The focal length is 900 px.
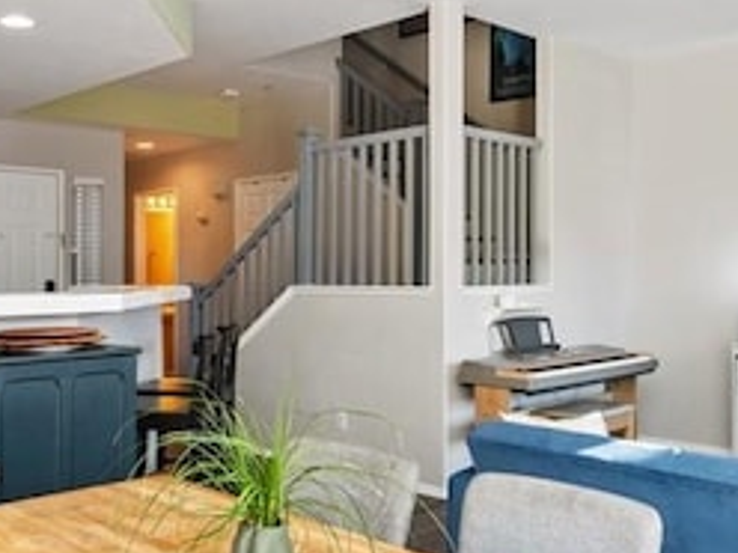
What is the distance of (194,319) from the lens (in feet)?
22.4

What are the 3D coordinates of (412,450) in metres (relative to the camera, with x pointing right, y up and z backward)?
(0.24, -0.99, -5.17)

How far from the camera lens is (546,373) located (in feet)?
15.5

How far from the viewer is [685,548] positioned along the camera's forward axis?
7.32 feet

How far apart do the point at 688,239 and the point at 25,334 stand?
4.60m

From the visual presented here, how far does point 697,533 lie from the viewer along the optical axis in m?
2.20

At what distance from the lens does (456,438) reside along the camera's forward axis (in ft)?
16.4

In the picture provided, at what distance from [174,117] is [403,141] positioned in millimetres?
3477

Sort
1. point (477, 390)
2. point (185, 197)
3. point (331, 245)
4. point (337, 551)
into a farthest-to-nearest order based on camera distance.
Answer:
point (185, 197) > point (331, 245) > point (477, 390) > point (337, 551)

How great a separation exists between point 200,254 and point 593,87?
4783mm

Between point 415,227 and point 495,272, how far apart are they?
58 cm

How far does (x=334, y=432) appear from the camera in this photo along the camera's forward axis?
5466mm

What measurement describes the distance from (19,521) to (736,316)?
16.5 ft

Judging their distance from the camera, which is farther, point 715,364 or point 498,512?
point 715,364

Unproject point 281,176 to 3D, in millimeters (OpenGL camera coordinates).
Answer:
(-829, 936, -8433)

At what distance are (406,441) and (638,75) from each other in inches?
125

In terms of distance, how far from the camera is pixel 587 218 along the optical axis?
20.1 ft

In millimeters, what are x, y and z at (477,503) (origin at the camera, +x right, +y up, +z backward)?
(228, -481, -1916)

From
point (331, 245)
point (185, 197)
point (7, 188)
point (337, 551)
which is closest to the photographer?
point (337, 551)

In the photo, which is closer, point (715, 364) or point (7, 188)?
point (715, 364)

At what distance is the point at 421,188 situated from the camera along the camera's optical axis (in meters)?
5.24

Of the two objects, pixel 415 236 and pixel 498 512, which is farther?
pixel 415 236

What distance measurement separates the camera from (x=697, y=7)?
5207 mm
